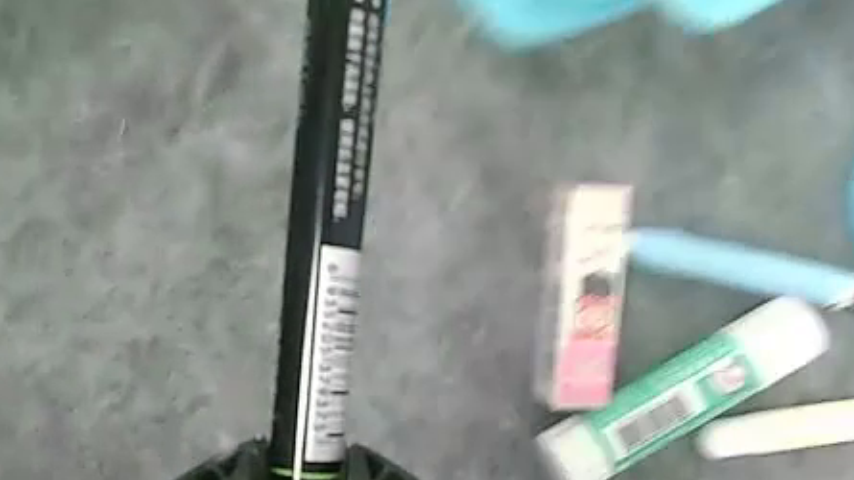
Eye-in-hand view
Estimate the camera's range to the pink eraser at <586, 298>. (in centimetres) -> 22.5 centimetres
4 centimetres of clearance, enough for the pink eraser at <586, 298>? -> yes
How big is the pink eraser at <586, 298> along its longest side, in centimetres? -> 6.0 centimetres
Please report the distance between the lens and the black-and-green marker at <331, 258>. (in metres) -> 0.123 metres
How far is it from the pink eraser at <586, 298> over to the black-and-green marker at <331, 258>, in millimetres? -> 120 millimetres
